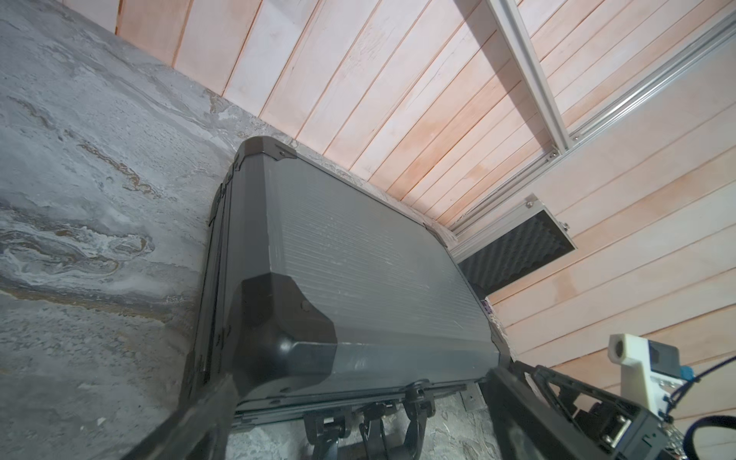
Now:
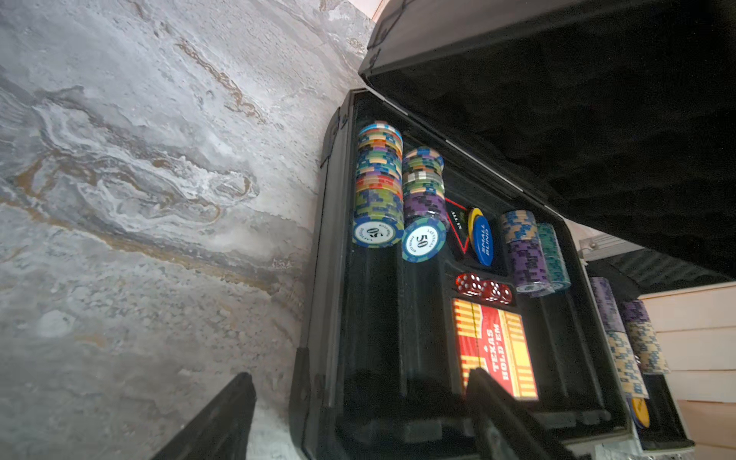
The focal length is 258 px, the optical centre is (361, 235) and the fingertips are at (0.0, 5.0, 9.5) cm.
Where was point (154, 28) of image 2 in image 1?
[58, 135]
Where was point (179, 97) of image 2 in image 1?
[81, 183]
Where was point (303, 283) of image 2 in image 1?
[193, 312]
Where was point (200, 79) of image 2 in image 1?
[101, 169]
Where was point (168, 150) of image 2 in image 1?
[70, 223]
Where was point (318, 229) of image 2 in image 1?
[205, 270]
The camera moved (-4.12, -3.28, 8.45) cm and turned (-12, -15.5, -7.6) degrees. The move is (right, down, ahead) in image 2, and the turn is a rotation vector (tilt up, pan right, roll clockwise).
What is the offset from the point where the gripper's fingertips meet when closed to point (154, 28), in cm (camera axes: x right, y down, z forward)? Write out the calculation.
Match in image 1: (58, 135)
Lens distortion: small, but non-square pixels can throw off triangulation
Depth ≈ 16.9 cm
Right of the camera ≈ -13.5 cm
Down from the camera ≈ -12.7 cm
Offset = (right, down, depth) - fingertips = (-13.5, -12.7, 16.9) - (0.0, 5.0, 9.5) = (-13.5, -17.7, 7.4) cm
If I closed now, would that point be between the fingertips? no
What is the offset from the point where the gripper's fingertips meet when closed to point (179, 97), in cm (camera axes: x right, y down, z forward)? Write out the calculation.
Match in image 1: (81, 183)
Lens distortion: small
Corrected for the turn = (81, 183) rotated by (12, 15.5, 7.6) degrees = (198, 113)
Disparity in x = 198 - 179 = 19 px
Pixels from centre = 198 - 361 = -163 px
Depth = (focal length × move right - pixels from centre × move ahead) / disparity = (258 × (-4.12) - (-163) × 8.45) / 19 = (-1062.96 - (-1377.35)) / 19 = 314.39 / 19 = 16.5 cm
Right of the camera ≈ -11.6 cm
Down from the camera ≈ -8.3 cm
Offset = (right, down, depth) - fingertips = (-11.6, -8.3, 16.5) - (0.0, 5.0, 9.5) = (-11.6, -13.3, 7.0) cm
If I closed now, would that point be between the fingertips? no
